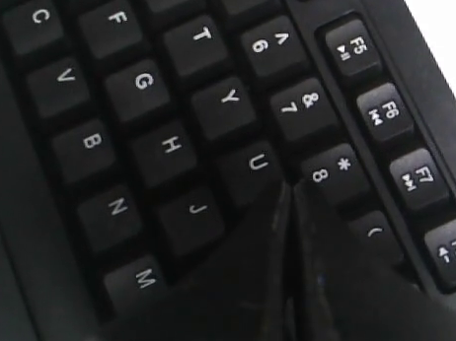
**Question:** vertical offset, wrist-cam image, gripper line to the keyboard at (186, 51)
**Answer:** Up: 41 mm.

**Question:** Estimate the distance from the camera to the keyboard.
**Answer:** About 132 mm.

**Question:** How far laterally do the gripper fingers have to travel to be aligned with the keyboard?
**Answer:** Left: 28 mm.

